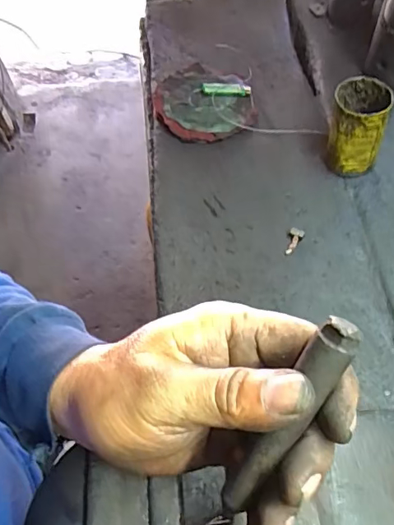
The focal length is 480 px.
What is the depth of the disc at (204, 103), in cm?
80.0
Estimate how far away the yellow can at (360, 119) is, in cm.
68.5
